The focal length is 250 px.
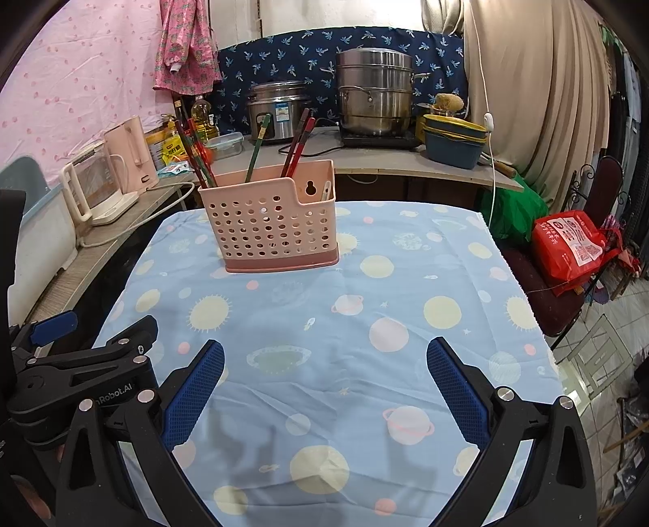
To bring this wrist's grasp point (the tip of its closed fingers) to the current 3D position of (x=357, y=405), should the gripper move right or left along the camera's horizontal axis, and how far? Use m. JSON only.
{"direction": "right", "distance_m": 0.030}

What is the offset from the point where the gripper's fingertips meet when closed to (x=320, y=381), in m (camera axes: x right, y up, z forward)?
(-0.007, -0.078, 0.118)

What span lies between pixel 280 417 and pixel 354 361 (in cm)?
10.0

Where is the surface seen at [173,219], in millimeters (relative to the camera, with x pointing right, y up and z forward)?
(-386, 135, 544)

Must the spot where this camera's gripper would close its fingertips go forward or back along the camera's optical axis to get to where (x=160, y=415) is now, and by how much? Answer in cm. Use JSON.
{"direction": "back", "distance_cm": 7.5}

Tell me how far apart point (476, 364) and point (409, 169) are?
0.559m

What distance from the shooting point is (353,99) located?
68.7cm

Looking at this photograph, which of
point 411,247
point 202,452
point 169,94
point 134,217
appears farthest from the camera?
point 169,94

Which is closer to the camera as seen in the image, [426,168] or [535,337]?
[535,337]

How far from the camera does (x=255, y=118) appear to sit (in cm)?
80.8

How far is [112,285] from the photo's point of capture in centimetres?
53.3

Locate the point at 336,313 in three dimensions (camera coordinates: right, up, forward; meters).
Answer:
(0.013, -0.051, 0.314)

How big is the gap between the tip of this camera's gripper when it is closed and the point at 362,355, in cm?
15.4

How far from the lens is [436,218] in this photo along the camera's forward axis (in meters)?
0.478

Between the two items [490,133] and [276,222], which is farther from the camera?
[490,133]

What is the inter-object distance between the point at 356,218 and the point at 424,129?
0.463 metres

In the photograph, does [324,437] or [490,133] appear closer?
[324,437]

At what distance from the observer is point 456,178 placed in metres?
0.618

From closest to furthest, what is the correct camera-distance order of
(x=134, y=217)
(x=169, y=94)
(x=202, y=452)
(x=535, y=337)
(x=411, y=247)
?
(x=202, y=452) < (x=535, y=337) < (x=411, y=247) < (x=134, y=217) < (x=169, y=94)

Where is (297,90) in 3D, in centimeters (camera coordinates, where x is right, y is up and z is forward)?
(-10.9, 70.0, 77.9)

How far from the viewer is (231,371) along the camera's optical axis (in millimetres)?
260

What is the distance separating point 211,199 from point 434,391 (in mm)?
359

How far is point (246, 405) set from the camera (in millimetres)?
229

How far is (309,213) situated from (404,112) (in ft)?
2.230

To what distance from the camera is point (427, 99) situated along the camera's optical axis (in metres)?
0.859

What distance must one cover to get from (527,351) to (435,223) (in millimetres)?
303

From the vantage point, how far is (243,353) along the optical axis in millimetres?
277
